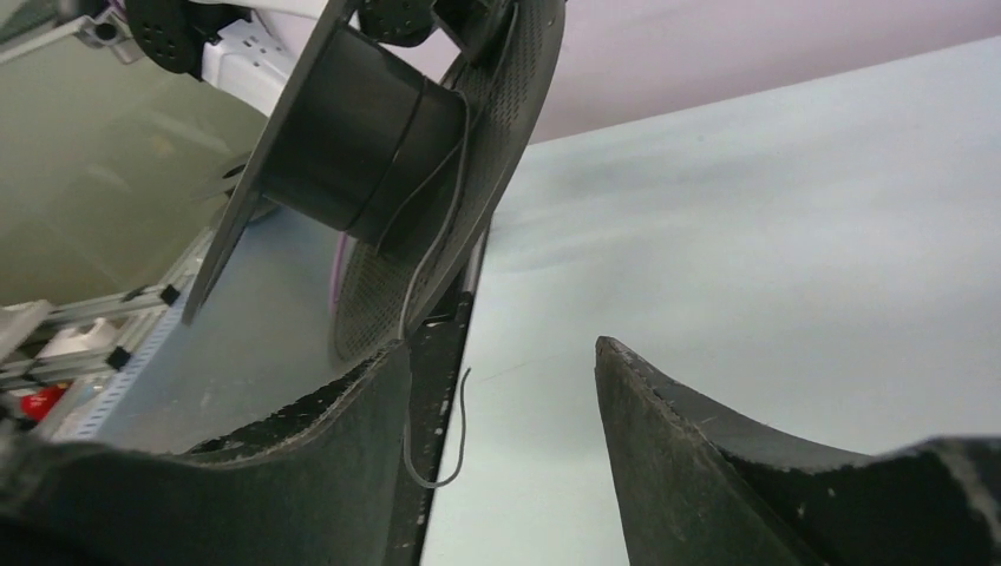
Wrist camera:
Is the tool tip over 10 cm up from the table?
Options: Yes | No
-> Yes
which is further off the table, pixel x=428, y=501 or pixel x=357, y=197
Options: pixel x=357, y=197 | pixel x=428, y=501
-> pixel x=357, y=197
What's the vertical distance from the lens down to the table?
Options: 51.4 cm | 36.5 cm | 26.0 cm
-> 36.5 cm
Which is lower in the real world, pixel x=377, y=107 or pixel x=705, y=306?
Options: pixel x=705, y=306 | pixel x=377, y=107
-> pixel x=705, y=306
